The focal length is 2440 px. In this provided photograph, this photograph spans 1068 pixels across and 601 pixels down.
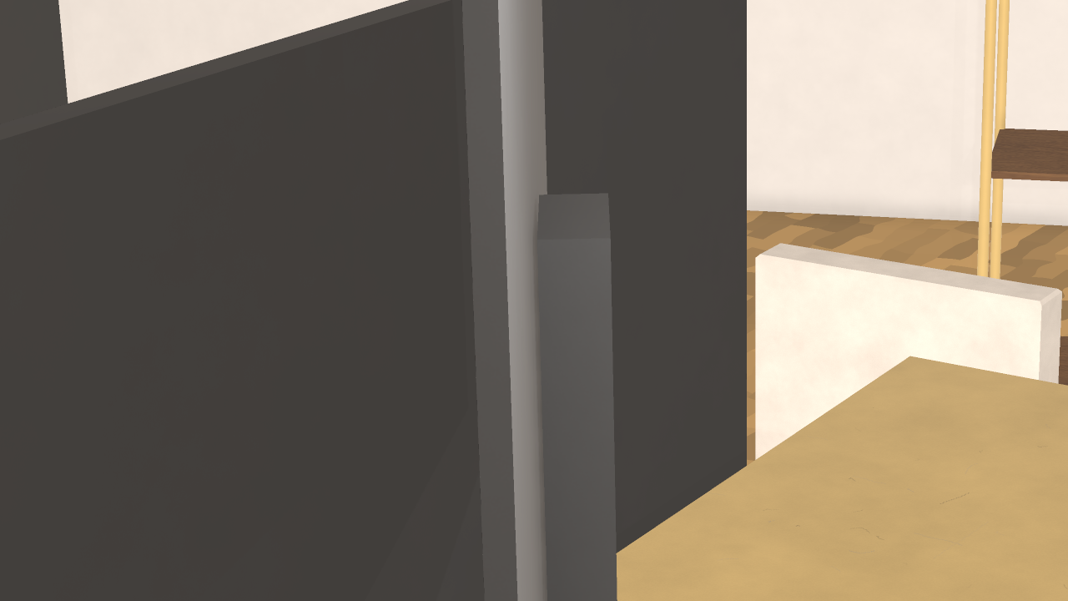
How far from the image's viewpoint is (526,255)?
747 millimetres

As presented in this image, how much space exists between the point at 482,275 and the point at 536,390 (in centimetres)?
28.5

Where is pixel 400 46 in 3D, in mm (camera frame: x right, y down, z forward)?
(-68, -129, 1240)

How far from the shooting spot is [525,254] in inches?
28.64

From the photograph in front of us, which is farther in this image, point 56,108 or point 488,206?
point 56,108

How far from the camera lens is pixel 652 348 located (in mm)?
1502

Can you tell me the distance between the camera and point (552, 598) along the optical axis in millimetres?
873

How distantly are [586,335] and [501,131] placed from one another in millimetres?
296

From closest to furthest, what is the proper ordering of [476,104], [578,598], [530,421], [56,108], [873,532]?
[476,104] < [530,421] < [578,598] < [56,108] < [873,532]

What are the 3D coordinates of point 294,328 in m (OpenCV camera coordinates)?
(-0.119, 0.014, 1.205)

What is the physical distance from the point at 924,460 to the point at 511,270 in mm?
802

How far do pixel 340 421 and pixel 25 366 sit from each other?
231mm

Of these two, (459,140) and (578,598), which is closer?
(578,598)

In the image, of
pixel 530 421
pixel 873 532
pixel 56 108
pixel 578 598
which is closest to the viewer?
pixel 530 421

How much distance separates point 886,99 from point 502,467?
3473 mm

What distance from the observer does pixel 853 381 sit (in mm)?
2883

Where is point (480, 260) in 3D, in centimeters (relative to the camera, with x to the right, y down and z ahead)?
(-1.2, -0.9, 56.1)

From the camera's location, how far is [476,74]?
547 mm

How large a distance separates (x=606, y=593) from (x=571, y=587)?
0.013 meters

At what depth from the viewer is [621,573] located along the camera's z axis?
1.233 meters

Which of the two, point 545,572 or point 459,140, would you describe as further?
point 459,140

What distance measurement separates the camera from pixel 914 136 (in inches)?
157.00

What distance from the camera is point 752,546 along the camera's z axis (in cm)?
126.0
